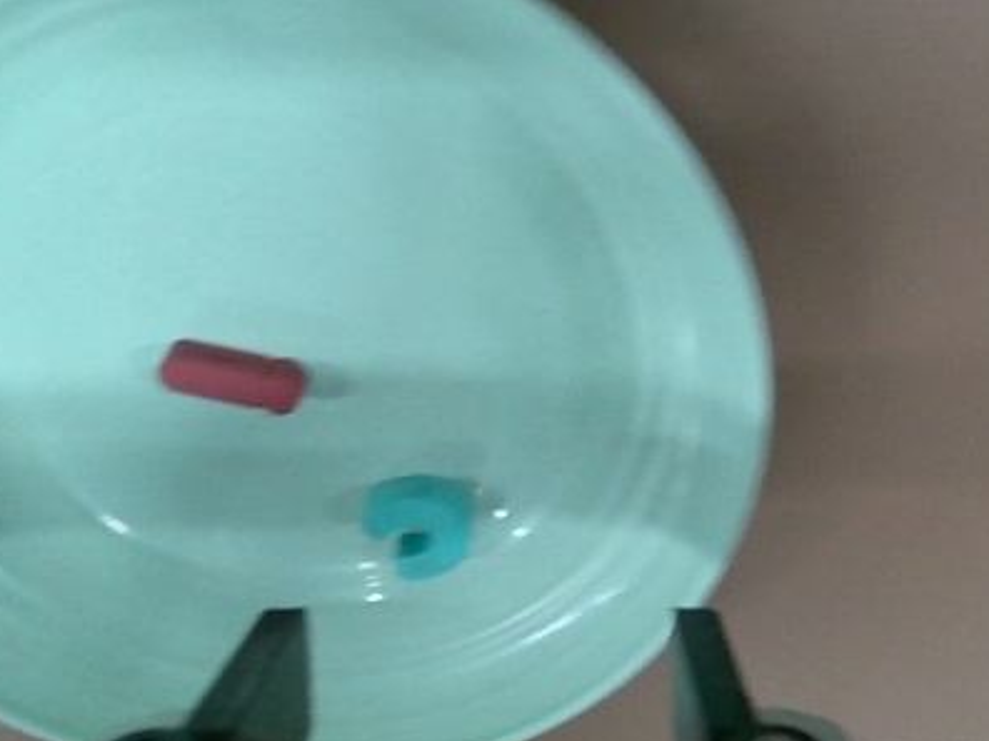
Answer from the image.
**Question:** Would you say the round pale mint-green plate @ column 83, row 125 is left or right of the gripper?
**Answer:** left

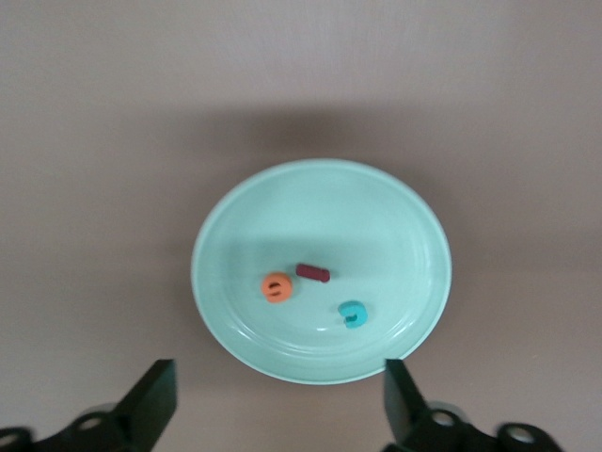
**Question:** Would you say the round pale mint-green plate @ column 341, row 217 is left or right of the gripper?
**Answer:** right

